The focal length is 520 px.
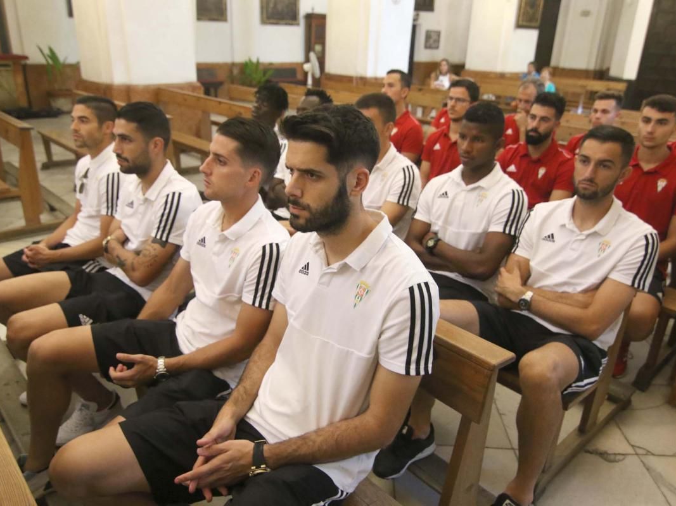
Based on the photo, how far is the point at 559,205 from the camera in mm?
2326

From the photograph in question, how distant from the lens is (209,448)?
1.43 m

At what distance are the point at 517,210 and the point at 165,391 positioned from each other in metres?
1.72

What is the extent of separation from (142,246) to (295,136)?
141 cm

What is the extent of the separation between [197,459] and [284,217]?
206 cm

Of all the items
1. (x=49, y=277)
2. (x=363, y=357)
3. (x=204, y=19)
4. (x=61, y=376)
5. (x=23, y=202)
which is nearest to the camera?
(x=363, y=357)

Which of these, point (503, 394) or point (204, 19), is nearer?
point (503, 394)

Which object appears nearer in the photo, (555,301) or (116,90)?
(555,301)

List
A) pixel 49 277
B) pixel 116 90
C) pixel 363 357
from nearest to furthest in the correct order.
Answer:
pixel 363 357
pixel 49 277
pixel 116 90

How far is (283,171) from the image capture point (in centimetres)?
363

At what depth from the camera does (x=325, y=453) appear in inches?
54.1

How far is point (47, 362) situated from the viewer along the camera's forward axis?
194 cm

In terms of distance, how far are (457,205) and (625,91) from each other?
429 inches

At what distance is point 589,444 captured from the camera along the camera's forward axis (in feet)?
7.96

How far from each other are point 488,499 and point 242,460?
105 centimetres

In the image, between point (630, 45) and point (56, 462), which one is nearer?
point (56, 462)

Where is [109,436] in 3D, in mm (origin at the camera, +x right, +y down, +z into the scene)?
(-676, 542, 1533)

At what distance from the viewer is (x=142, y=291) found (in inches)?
97.4

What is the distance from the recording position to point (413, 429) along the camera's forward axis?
2.22 m

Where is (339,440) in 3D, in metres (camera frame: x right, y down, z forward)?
(0.00, 0.50, 1.37)

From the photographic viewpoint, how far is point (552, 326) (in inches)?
84.1

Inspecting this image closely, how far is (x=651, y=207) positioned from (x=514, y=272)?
131cm

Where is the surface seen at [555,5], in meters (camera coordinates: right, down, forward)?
(5.88, -6.69, 14.08)
